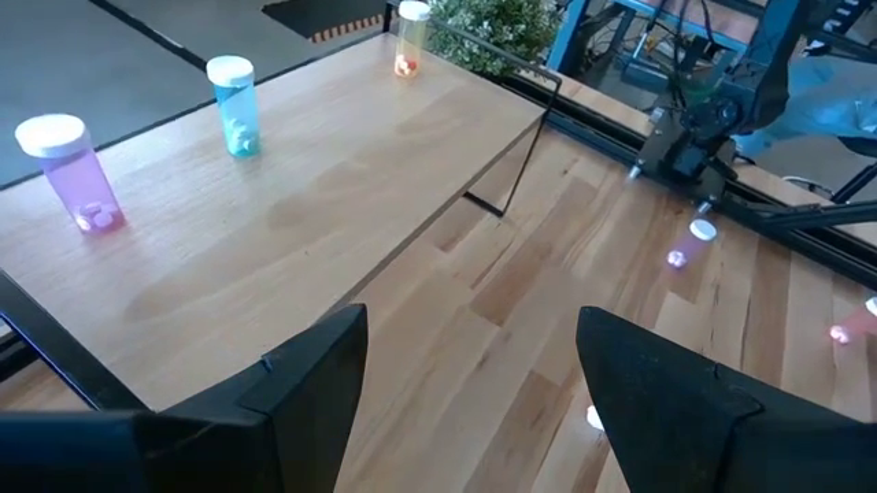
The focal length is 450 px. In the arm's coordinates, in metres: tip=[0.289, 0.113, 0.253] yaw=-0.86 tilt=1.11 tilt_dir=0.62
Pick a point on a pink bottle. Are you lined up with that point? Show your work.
Pink bottle: at (69, 173)
Spot straight below the gripper: (416, 474)
Error right in the image ≈ -0.185 m
Error up in the image ≈ 0.117 m
Image right, in the arm's axes = (cos(yaw), sin(yaw)) = (cos(-0.86), sin(-0.86)) = (0.652, -0.758)
Image up, in the arm's axes = (-sin(yaw), cos(yaw)) = (0.758, 0.652)
Move = error right * image right + error up * image up = -0.185 * (0.652, -0.758) + 0.117 * (0.758, 0.652) = (-0.032, 0.217) m
Goal = tip + move = (0.289, 0.113) + (-0.032, 0.217) = (0.257, 0.330) m
Distance to move = sqrt((-0.032)^2 + 0.217^2) = 0.219 m
Lined up (within 0.02 m)? 0.219 >= 0.02, so no
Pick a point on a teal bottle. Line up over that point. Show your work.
Teal bottle: at (235, 102)
Spot straight below the gripper: (416, 474)
Error right in the image ≈ -0.131 m
Error up in the image ≈ 0.201 m
Image right, in the arm's axes = (cos(yaw), sin(yaw)) = (cos(-0.86), sin(-0.86)) = (0.652, -0.758)
Image up, in the arm's axes = (-sin(yaw), cos(yaw)) = (0.758, 0.652)
Move = error right * image right + error up * image up = -0.131 * (0.652, -0.758) + 0.201 * (0.758, 0.652) = (0.067, 0.230) m
Goal = tip + move = (0.289, 0.113) + (0.067, 0.230) = (0.356, 0.343) m
Distance to move = sqrt(0.067^2 + 0.230^2) = 0.240 m
Lined up already (within 0.02 m)? 0.240 >= 0.02, so no
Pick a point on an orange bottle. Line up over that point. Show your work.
Orange bottle: at (409, 33)
Spot straight below the gripper: (416, 474)
Error right in the image ≈ -0.027 m
Error up in the image ≈ 0.355 m
Image right, in the arm's axes = (cos(yaw), sin(yaw)) = (cos(-0.86), sin(-0.86)) = (0.652, -0.758)
Image up, in the arm's axes = (-sin(yaw), cos(yaw)) = (0.758, 0.652)
Move = error right * image right + error up * image up = -0.027 * (0.652, -0.758) + 0.355 * (0.758, 0.652) = (0.251, 0.252) m
Goal = tip + move = (0.289, 0.113) + (0.251, 0.252) = (0.540, 0.365) m
Distance to move = sqrt(0.251^2 + 0.252^2) = 0.356 m
Lined up already (within 0.02 m)? 0.356 >= 0.02, so no
